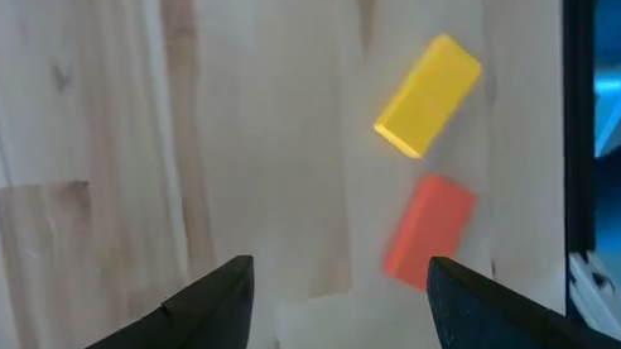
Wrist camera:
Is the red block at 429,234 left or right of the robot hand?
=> Right, judging by the image.
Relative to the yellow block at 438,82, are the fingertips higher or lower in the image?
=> The fingertips are lower in the image.
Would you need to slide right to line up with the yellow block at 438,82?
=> yes
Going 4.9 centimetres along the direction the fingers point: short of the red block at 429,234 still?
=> yes
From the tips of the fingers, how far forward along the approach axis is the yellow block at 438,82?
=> 12.7 centimetres.
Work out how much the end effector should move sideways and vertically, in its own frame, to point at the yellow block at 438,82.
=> You'd move 5.7 centimetres to the right and 4.3 centimetres up.
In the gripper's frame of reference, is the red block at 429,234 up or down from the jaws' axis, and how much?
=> The gripper's vertical error to the red block at 429,234, expressed in its own frame, is 3.8 centimetres down.
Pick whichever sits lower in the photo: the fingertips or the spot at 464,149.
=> The fingertips are lower in the photo.
